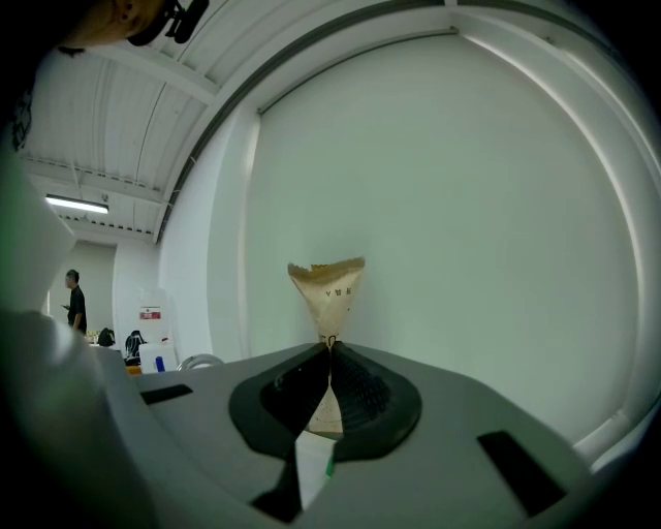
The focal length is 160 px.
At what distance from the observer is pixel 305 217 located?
0.491 m

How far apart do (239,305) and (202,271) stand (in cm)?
20.3

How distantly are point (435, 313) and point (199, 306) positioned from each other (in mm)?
795

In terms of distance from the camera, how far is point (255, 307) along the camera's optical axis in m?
0.563

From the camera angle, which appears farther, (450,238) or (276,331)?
(276,331)

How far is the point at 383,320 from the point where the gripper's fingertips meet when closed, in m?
0.280

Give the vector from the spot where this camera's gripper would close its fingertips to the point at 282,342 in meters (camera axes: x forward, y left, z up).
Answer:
(0.371, 0.156, -0.206)

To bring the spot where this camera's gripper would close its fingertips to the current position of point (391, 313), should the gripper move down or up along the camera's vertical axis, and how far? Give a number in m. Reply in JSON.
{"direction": "down", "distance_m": 0.059}

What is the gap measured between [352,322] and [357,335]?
0.034 metres

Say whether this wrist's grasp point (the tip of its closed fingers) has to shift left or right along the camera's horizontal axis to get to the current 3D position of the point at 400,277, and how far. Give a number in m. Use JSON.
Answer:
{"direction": "right", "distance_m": 0.164}

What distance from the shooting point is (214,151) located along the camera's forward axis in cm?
75.6

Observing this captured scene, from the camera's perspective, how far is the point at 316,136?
1.724ft

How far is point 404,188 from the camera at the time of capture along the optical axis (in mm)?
351

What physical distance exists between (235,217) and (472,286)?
88.3 centimetres

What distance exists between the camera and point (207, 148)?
3.198ft

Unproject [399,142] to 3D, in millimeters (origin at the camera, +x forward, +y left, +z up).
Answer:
(365, -199, 360)

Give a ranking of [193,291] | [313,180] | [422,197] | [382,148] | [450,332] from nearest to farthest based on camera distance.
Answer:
[450,332], [422,197], [382,148], [313,180], [193,291]

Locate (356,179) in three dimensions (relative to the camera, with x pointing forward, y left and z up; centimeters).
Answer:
(41.7, -7.5, 24.9)

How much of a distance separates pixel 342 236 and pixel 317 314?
0.338 meters

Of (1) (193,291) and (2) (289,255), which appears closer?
(2) (289,255)

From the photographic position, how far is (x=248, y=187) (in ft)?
2.354

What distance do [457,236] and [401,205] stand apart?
149 mm

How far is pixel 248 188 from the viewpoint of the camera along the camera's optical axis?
0.716 meters

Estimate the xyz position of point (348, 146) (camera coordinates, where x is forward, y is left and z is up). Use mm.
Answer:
(446, -58, 397)

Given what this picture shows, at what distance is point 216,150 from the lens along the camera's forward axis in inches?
28.43

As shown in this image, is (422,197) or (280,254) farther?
(280,254)

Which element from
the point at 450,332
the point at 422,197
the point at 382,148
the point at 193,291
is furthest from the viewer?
the point at 193,291
